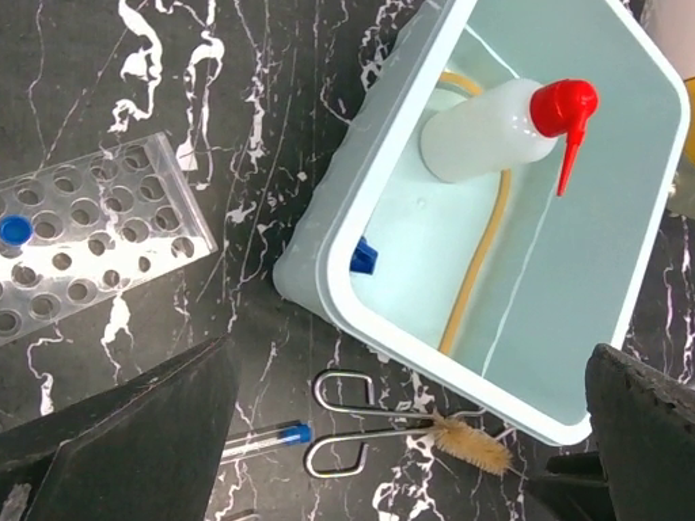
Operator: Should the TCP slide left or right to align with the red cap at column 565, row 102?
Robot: right
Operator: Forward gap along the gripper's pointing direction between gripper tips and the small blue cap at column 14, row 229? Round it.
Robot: 10 cm
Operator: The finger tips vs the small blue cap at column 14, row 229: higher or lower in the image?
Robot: lower
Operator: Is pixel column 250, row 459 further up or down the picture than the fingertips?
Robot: down
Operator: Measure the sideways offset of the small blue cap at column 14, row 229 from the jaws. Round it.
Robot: left: 18 cm
